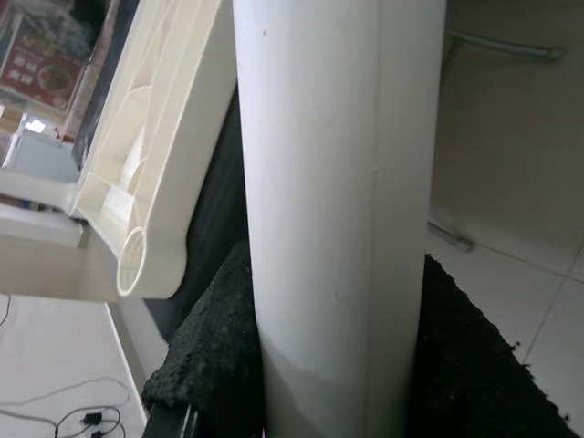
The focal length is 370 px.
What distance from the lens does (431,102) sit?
2.50 inches

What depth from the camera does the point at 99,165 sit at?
1.424ft

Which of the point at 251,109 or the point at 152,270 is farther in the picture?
the point at 152,270

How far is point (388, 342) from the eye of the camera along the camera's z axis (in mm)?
60

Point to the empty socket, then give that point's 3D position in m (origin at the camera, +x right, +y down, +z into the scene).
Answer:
(130, 262), at (-0.108, 0.028, 0.244)

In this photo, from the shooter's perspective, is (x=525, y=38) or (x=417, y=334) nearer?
(x=417, y=334)

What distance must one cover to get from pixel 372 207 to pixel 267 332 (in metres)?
0.03

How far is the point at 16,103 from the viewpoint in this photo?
1092mm

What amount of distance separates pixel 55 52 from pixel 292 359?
1.34 meters

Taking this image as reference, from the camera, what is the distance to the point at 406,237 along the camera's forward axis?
0.06m

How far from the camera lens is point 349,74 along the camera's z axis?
0.187 ft

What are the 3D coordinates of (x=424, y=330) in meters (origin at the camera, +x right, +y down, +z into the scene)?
(0.022, 0.019, 0.063)

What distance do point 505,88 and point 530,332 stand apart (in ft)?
1.84

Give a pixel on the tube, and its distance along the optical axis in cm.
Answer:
[332,210], 5.8 cm

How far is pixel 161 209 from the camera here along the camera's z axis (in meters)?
0.23

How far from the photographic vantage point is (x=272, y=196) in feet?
0.20

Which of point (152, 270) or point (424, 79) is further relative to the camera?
point (152, 270)

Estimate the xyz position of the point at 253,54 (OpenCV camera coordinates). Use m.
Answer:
(-0.007, -0.027, 0.061)

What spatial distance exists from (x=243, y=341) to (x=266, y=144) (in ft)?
0.11
